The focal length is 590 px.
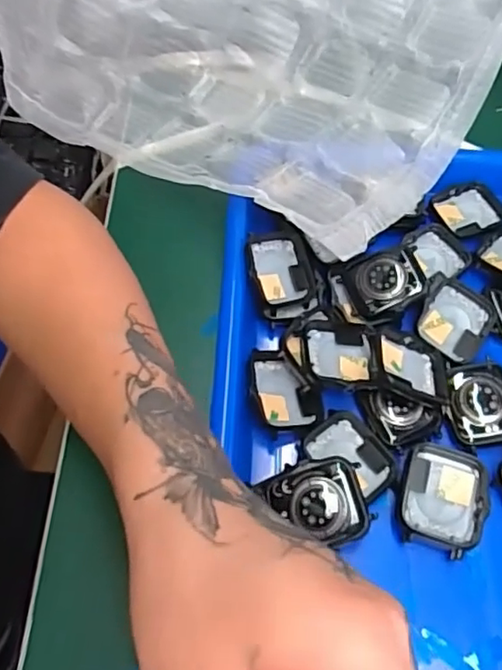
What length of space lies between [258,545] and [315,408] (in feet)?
0.44

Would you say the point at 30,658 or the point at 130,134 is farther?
the point at 130,134

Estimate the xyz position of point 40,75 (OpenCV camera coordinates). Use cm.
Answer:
(-15.8, -19.5, 43.5)

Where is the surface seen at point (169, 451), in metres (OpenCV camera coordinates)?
(-0.028, 0.040, 0.211)

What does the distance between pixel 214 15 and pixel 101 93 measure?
0.337 feet

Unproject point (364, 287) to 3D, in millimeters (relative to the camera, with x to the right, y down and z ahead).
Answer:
(65, -27, 330)

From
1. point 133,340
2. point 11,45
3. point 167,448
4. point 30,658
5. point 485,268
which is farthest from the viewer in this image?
point 11,45

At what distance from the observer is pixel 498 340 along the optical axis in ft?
1.09

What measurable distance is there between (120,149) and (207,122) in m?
0.06

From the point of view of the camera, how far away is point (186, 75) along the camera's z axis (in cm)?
41.8

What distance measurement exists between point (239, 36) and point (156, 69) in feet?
0.22

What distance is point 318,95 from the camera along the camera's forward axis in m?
0.39

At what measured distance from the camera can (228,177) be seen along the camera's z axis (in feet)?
1.14

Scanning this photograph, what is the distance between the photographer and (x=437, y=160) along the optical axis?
1.079ft

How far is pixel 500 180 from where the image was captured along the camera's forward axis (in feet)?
1.21

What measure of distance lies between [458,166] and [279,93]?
13.3 cm

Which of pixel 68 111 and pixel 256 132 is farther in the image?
pixel 68 111

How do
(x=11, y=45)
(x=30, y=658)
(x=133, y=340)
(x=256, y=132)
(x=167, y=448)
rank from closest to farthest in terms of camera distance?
(x=167, y=448) → (x=133, y=340) → (x=30, y=658) → (x=256, y=132) → (x=11, y=45)

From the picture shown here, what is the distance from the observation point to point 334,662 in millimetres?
161

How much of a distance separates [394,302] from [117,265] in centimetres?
15.0

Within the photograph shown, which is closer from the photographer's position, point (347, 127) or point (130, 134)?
point (347, 127)

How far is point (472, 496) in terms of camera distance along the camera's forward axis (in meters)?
0.28

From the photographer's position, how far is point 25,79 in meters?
0.44
